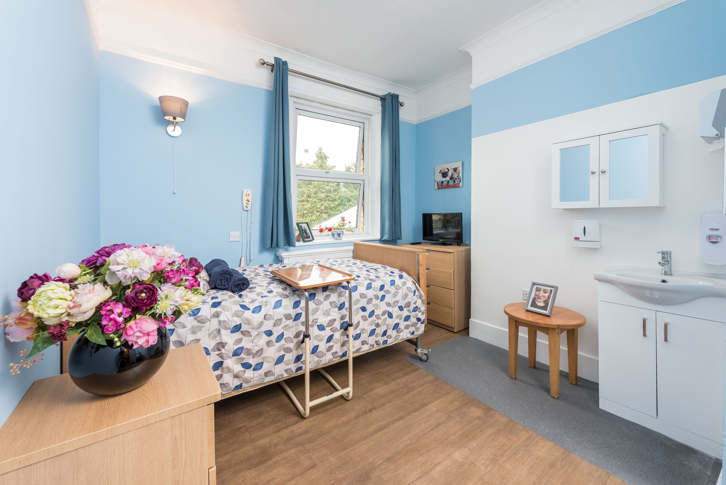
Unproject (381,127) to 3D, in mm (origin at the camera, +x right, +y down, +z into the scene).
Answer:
(233, -1420, 3885)

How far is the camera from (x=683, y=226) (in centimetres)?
187

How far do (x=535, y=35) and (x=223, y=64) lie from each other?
2.68m

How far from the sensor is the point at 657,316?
66.3 inches

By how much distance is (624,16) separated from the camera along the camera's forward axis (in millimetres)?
2070

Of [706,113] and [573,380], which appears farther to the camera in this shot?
[573,380]

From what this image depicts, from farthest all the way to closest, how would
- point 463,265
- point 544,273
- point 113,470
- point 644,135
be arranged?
point 463,265 → point 544,273 → point 644,135 → point 113,470

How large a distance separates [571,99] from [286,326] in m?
2.61

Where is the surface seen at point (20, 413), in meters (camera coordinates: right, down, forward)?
(-0.86, 0.43, 0.79)

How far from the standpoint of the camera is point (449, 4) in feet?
8.06

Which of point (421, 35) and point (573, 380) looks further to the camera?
point (421, 35)

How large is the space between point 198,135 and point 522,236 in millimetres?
2951

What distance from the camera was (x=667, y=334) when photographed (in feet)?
5.42

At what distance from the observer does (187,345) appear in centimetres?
128

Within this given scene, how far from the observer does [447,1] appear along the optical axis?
2.43m

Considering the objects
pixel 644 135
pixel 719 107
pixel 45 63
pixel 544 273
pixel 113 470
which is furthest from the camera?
pixel 544 273

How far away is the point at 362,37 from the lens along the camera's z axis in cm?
291

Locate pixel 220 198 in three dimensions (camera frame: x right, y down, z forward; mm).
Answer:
(-1316, -405, 2891)

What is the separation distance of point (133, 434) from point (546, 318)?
224 centimetres

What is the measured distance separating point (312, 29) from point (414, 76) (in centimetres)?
143

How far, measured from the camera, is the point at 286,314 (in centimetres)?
189

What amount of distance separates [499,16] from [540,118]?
92 cm

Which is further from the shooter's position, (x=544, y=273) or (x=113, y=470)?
(x=544, y=273)
